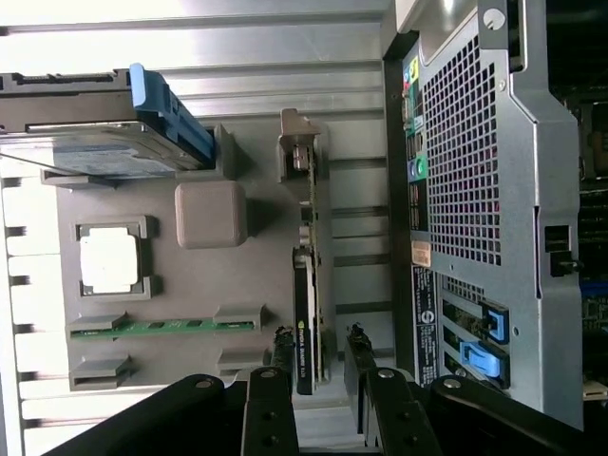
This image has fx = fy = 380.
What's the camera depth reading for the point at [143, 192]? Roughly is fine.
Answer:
Approximately 12 inches
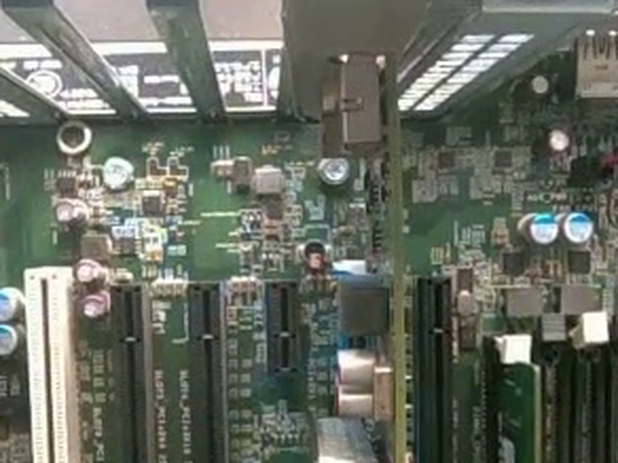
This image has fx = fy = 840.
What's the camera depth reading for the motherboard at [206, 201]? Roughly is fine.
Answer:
Approximately 9 inches
